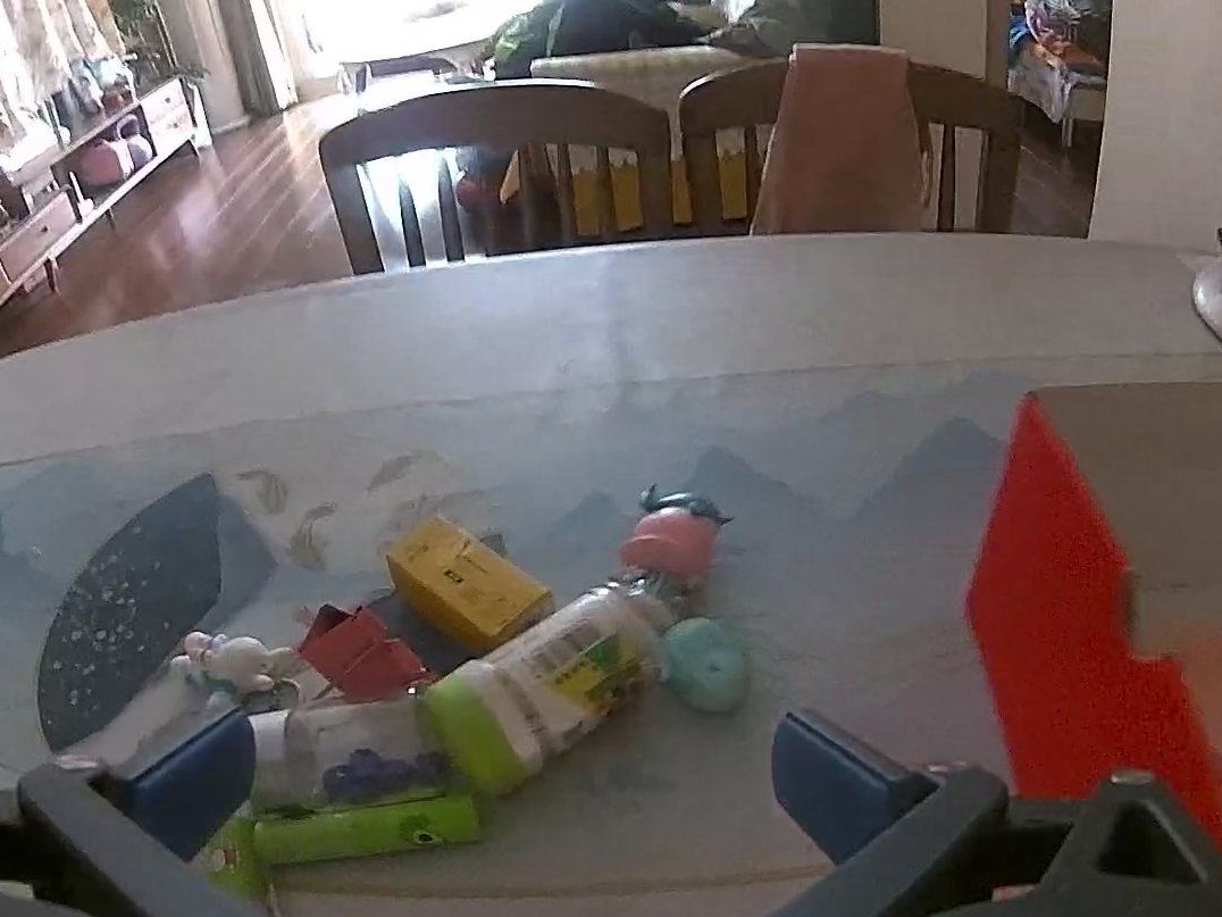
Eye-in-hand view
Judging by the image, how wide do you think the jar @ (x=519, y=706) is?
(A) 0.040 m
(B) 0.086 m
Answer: A
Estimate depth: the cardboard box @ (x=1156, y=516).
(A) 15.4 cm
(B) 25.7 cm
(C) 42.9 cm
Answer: B
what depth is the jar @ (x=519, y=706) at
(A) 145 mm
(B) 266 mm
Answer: B
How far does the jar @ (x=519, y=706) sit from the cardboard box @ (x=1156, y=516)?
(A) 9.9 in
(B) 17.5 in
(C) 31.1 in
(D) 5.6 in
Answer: A
